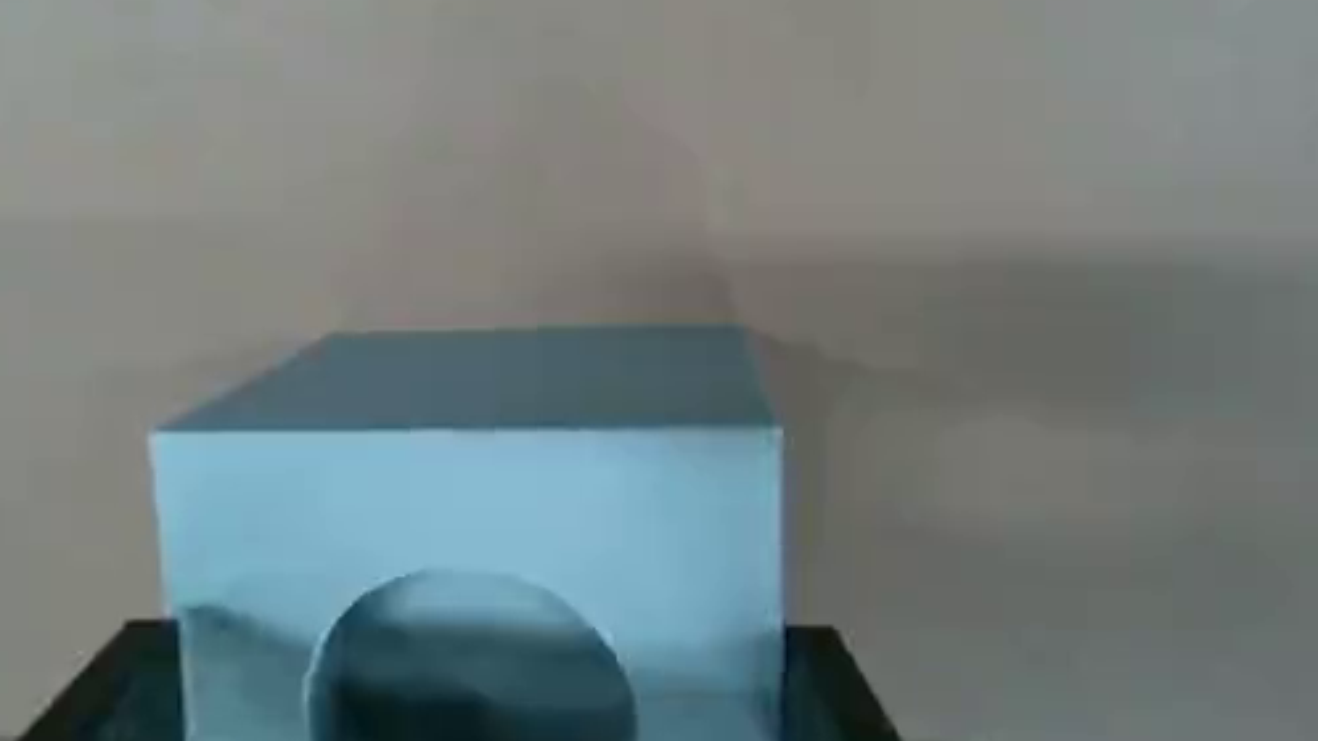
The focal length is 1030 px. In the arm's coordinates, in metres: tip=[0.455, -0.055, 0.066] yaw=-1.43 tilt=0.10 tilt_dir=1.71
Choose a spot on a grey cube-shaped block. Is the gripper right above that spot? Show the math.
Grey cube-shaped block: at (475, 596)
Spot straight below the gripper: (490, 630)
Gap right in the picture ≈ -0.002 m
Gap up in the picture ≈ 0.006 m
Picture right, in the arm's axes = (cos(yaw), sin(yaw)) = (cos(-1.43), sin(-1.43)) = (0.140, -0.990)
Picture up, in the arm's axes = (-sin(yaw), cos(yaw)) = (0.990, 0.140)
Move = gap right * picture right + gap up * picture up = -0.002 * (0.140, -0.990) + 0.006 * (0.990, 0.140) = (0.006, 0.003) m
New position = tip + move = (0.455, -0.055) + (0.006, 0.003) = (0.461, -0.052) m
Length of the move = sqrt(0.006^2 + 0.003^2) = 0.007 m
Lined up (within 0.02 m)? 0.007 < 0.02, so yes
